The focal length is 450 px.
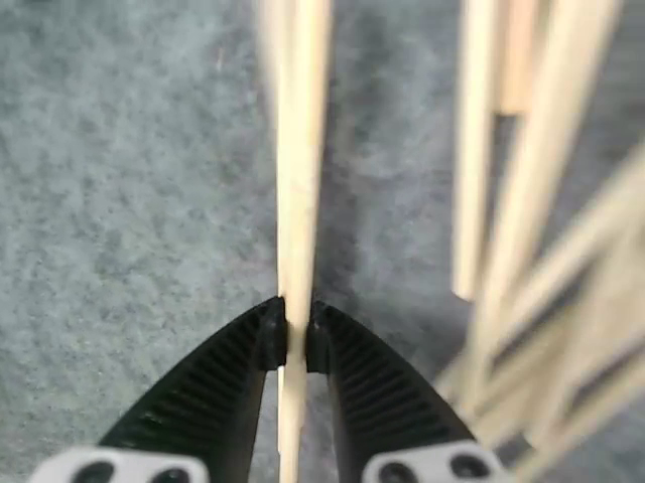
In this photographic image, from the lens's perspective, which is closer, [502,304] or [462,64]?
[462,64]

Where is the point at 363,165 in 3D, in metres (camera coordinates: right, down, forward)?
(0.007, -0.018, 0.106)

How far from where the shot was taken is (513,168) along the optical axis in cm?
10.2

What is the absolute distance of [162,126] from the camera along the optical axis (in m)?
0.11

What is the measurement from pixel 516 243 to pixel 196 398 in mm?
79

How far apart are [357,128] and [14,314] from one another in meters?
0.13

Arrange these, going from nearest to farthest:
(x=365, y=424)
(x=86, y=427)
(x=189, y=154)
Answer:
1. (x=365, y=424)
2. (x=189, y=154)
3. (x=86, y=427)

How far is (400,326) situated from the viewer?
12.8cm

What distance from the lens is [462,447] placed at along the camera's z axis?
7.8cm

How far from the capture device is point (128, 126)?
0.359 feet

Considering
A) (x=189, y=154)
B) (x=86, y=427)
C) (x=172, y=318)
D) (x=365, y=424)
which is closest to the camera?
(x=365, y=424)

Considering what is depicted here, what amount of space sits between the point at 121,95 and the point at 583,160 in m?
0.10

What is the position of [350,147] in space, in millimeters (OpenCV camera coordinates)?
(4, -22, 104)

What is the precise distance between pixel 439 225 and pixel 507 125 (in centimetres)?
2.7

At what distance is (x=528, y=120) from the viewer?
96mm

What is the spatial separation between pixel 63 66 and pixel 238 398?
8.5 cm

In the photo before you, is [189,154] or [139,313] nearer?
[189,154]

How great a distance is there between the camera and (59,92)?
0.353 ft

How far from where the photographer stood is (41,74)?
10.6 centimetres

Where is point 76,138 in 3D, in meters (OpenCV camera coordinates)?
(-0.063, -0.026, 0.113)

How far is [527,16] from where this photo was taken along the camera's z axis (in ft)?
0.28

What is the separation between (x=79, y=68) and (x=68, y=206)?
38mm

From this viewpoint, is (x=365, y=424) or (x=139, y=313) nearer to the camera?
(x=365, y=424)
